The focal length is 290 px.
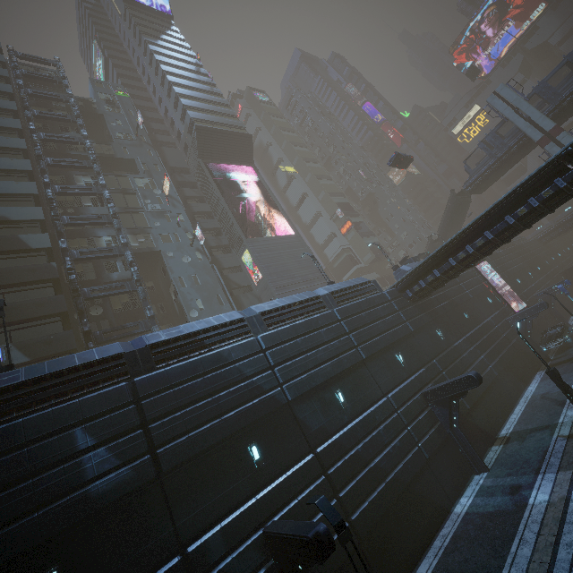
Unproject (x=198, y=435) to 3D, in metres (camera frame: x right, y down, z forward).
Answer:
(-3.46, 5.84, 11.23)

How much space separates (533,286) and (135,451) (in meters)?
48.2

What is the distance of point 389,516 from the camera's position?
42.6ft

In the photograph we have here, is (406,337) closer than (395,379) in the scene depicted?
No

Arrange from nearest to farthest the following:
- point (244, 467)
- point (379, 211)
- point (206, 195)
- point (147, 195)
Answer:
point (244, 467)
point (147, 195)
point (206, 195)
point (379, 211)

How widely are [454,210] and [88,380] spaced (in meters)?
46.5

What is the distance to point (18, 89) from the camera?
32.2m

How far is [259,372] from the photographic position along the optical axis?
45.7ft

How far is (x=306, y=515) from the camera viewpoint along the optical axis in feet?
37.2

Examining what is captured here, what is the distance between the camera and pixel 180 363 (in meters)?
12.6

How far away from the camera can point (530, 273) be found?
41250 millimetres

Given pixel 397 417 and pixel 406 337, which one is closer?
pixel 397 417

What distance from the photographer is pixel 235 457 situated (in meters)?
11.6

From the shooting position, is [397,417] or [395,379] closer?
[397,417]

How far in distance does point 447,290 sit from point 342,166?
5877 cm

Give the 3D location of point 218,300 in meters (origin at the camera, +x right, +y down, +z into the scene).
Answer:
(-7.18, 1.47, 30.44)

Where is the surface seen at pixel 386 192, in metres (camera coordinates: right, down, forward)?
(24.85, -23.51, 71.31)

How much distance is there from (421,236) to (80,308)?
217 ft

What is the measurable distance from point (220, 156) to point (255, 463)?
135 feet

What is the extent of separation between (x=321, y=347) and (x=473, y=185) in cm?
3668

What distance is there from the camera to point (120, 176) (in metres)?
34.0

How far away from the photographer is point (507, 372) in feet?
79.0

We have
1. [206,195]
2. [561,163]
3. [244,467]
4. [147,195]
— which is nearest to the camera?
[244,467]
